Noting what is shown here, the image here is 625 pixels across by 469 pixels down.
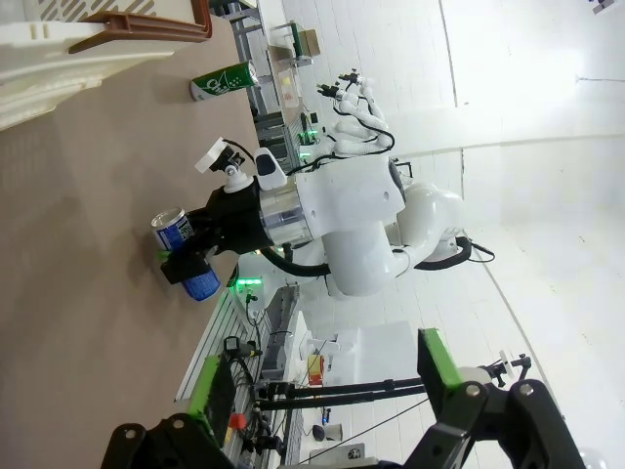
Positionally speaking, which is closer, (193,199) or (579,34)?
(193,199)

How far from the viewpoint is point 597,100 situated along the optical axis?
10.714 ft

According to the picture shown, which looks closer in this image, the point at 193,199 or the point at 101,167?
the point at 101,167

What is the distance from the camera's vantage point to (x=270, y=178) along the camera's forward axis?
423 mm

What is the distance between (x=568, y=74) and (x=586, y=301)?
2.789 m

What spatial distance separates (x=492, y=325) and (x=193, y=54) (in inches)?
127.58

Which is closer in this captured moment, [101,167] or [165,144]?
[101,167]

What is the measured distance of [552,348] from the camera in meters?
2.470

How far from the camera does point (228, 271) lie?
721 millimetres

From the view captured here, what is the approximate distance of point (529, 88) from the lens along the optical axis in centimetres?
341.7

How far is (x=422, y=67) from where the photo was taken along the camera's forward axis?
11.535 feet

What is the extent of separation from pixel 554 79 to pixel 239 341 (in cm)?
462.4

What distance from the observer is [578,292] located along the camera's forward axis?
2.861 metres

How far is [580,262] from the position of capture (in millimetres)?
3200

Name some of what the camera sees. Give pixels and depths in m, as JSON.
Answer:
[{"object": "green can", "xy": [224, 82], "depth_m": 0.623}]

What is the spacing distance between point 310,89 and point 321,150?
1743 mm

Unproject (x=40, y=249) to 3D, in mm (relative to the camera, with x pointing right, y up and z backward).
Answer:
(-244, -7, -263)

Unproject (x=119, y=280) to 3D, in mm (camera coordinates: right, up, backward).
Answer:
(-229, -48, -394)
